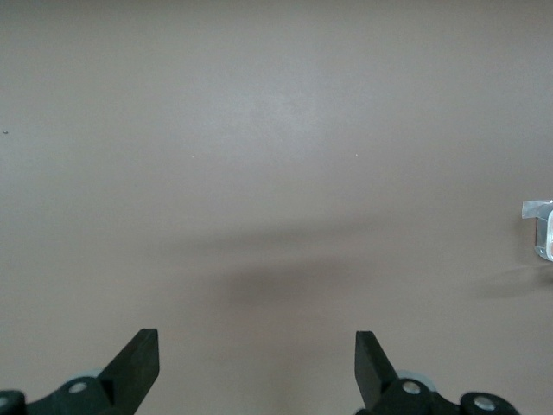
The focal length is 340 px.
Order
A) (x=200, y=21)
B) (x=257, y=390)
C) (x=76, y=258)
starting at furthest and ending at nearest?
(x=257, y=390), (x=76, y=258), (x=200, y=21)

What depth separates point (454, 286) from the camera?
60.1 cm

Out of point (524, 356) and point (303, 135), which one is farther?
point (524, 356)

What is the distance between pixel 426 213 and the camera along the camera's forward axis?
1.908 feet

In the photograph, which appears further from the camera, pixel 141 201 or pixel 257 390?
pixel 257 390

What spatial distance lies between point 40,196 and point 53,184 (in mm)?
32

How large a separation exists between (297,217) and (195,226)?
0.18 m

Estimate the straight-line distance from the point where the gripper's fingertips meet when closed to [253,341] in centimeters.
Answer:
48.5

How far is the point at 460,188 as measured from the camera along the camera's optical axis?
57.6 centimetres

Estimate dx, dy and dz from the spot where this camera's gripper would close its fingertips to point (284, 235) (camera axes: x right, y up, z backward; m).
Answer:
(0.020, 0.020, -0.421)

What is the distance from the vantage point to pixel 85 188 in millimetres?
571

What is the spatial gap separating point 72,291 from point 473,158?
2.443 feet

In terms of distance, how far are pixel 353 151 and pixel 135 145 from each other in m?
0.37

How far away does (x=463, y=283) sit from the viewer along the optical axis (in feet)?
1.97

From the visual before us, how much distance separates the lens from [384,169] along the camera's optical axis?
570 millimetres

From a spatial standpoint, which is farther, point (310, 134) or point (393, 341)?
point (393, 341)

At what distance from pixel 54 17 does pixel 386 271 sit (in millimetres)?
693

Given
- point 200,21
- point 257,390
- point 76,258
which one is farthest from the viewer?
point 257,390

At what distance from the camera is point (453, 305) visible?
60.7 centimetres

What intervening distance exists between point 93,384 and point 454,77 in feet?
2.06

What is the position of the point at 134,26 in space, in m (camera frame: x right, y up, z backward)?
(-0.232, 0.297, -0.533)

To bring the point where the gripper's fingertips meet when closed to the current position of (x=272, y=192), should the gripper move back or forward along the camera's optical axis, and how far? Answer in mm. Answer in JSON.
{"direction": "forward", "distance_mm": 410}

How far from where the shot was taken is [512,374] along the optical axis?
2.059 ft

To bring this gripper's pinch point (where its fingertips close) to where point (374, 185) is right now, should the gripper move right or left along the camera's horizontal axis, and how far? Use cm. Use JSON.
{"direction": "right", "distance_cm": 17.4}

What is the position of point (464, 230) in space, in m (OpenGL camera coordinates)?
(0.326, -0.034, -0.587)

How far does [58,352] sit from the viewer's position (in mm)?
615

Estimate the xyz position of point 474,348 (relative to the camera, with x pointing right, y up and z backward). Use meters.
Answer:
(0.365, -0.257, -0.619)
